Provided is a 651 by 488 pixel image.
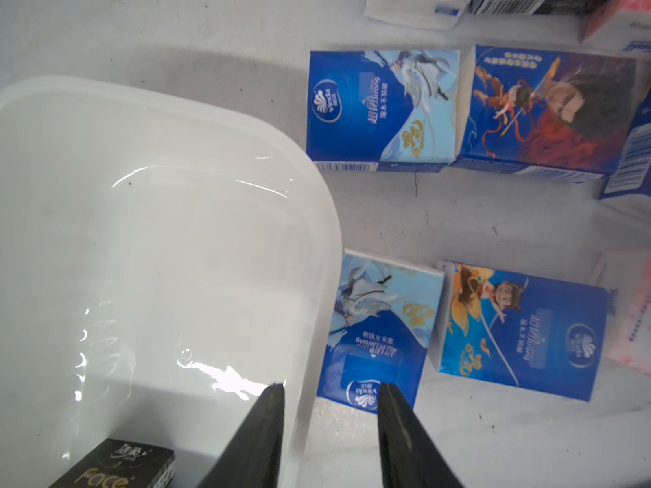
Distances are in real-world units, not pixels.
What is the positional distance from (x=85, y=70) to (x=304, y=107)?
0.14 m

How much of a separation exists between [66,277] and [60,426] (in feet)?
0.30

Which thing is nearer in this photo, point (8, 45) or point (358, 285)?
point (358, 285)

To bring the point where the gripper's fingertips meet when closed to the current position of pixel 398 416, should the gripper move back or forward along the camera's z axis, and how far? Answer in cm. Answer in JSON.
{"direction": "back", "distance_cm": 1.7}

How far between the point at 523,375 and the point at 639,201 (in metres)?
0.10

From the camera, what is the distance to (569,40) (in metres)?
0.15

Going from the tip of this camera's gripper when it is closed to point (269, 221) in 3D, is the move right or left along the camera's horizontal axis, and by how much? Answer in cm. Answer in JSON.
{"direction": "left", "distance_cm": 3.6}

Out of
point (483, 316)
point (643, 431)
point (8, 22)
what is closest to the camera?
point (483, 316)

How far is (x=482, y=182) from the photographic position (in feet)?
0.52

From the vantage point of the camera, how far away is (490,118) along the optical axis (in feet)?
0.43

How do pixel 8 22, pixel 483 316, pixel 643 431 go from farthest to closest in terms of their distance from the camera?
pixel 8 22 > pixel 643 431 > pixel 483 316

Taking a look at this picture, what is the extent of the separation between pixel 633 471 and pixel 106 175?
34.8 cm

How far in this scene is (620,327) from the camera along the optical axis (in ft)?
0.42

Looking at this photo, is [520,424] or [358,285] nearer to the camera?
[358,285]

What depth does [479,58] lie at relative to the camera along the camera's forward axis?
130 mm

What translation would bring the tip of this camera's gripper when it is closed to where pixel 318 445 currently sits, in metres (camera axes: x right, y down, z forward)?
(-0.007, 0.065, 0.074)

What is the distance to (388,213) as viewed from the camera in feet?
0.53

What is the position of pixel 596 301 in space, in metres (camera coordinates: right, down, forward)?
(0.134, 0.026, 0.132)

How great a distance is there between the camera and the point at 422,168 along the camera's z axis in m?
0.15

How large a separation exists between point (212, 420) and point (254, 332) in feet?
0.19

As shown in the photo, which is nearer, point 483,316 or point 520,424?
point 483,316

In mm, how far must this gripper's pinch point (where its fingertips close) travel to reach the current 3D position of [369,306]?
51

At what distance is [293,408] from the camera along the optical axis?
168 mm

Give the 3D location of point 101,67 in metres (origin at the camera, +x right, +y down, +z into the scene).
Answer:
(-0.139, -0.102, 0.172)

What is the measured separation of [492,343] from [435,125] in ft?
0.34

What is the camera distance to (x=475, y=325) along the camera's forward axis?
0.437ft

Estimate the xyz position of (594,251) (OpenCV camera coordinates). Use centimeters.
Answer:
(15.5, 0.4, 15.4)
